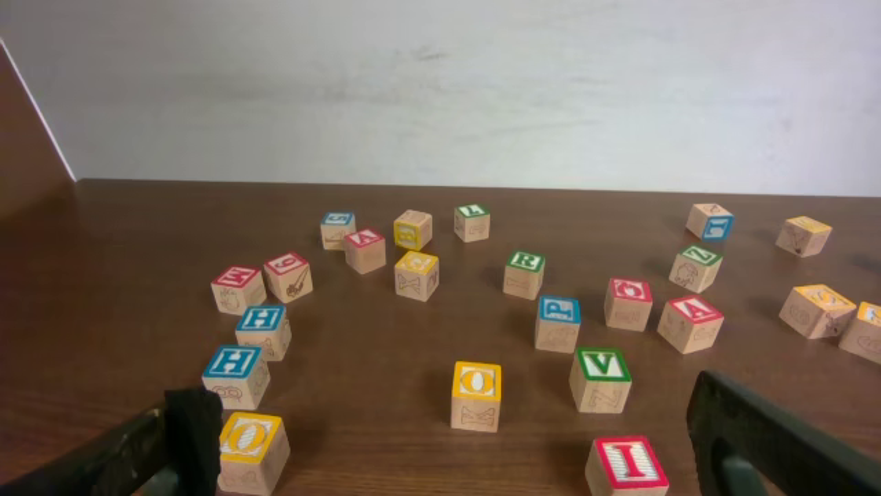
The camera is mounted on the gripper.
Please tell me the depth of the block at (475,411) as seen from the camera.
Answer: I'd say 280 millimeters.
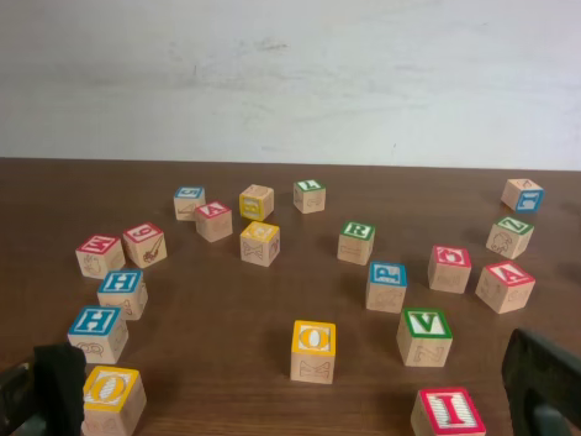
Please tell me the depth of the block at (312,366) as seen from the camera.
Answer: I'd say 280 millimeters.
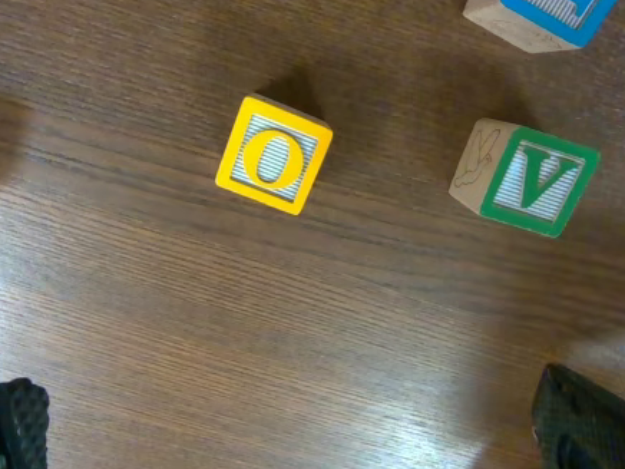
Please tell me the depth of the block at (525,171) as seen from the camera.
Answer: I'd say 148 millimeters.
